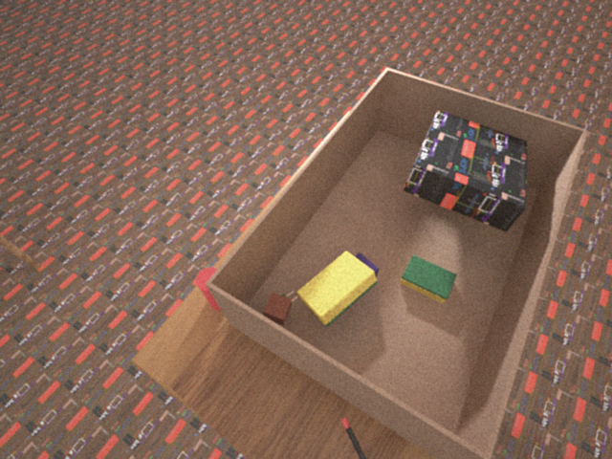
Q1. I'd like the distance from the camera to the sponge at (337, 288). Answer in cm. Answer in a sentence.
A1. From the lens, the sponge at (337, 288) is about 58.0 cm away.

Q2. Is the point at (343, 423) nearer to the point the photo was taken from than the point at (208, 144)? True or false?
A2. true

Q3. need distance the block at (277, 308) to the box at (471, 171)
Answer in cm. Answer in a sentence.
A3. A string stretched from the block at (277, 308) to the box at (471, 171) would measure 39.7 cm.

